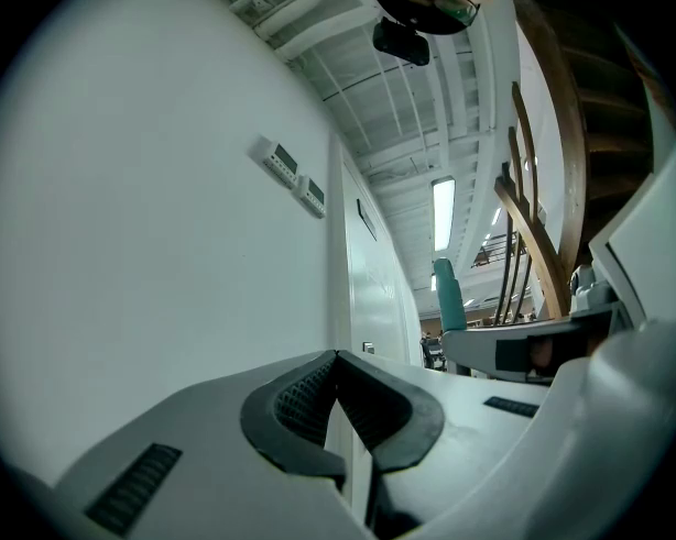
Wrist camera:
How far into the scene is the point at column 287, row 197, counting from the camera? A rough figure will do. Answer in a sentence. Measured from the camera, the point at column 287, row 197 is 31cm away.
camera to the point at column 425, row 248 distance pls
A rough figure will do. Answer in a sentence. From where the picture was taken, the point at column 425, row 248 is about 282cm away.
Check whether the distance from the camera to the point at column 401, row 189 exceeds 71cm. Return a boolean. True
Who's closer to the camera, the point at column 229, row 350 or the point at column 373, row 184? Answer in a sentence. The nearer to the camera, of the point at column 229, row 350 and the point at column 373, row 184, is the point at column 229, row 350.
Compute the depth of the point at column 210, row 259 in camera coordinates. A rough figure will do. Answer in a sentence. The range from the camera to the point at column 210, row 259 is 16cm.
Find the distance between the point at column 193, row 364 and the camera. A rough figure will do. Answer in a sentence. Judging by eye, the point at column 193, row 364 is 11cm from the camera.
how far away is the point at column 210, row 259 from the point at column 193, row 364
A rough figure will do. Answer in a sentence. The segment joining the point at column 193, row 364 and the point at column 210, row 259 has a length of 11cm.
